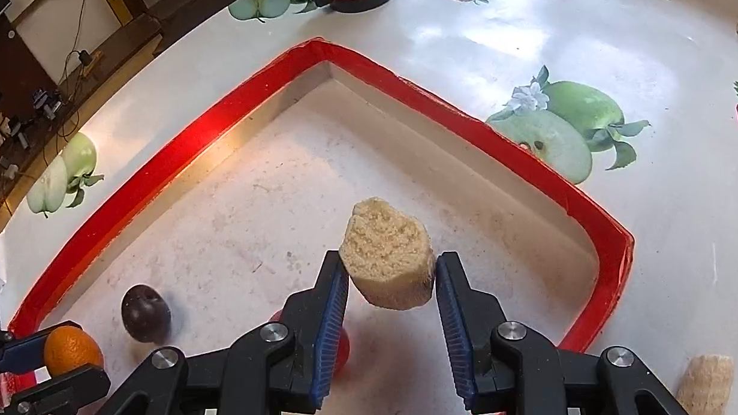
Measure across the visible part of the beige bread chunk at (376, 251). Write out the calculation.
Actual size ≈ 2.9 cm
Opposite edges: (342, 240), (432, 270)
Size in the image = √((432 − 342)² + (270 − 240)²) = 95 px
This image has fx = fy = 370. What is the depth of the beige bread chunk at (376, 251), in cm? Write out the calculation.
Depth = focal length × actual size / size in the image = 370 × 2.9 / 95 = 11.3 cm
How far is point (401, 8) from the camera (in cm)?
27.2
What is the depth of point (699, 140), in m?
0.159
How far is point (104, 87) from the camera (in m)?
1.231
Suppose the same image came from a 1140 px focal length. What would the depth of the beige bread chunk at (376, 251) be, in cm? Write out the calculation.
Depth = focal length × actual size / size in the image = 1140 × 2.9 / 95 = 34.8 cm
